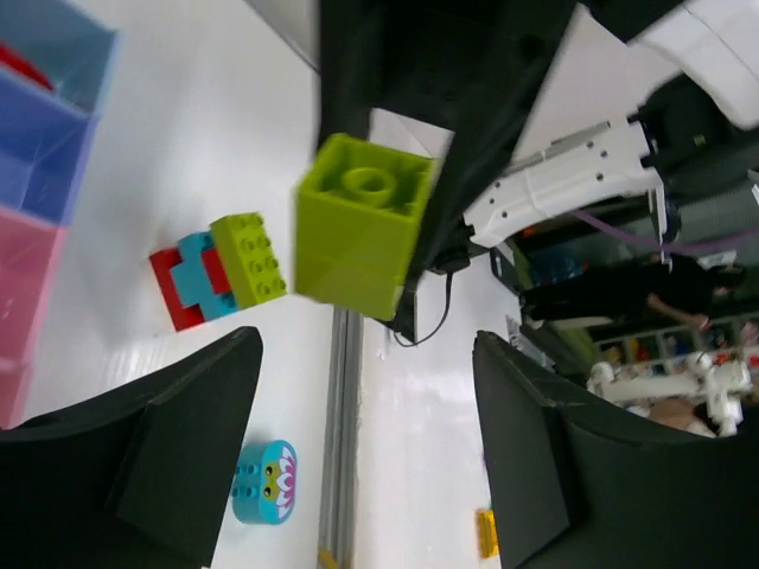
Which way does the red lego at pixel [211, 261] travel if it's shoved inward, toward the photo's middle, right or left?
right
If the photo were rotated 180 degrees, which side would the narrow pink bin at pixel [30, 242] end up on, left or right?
right
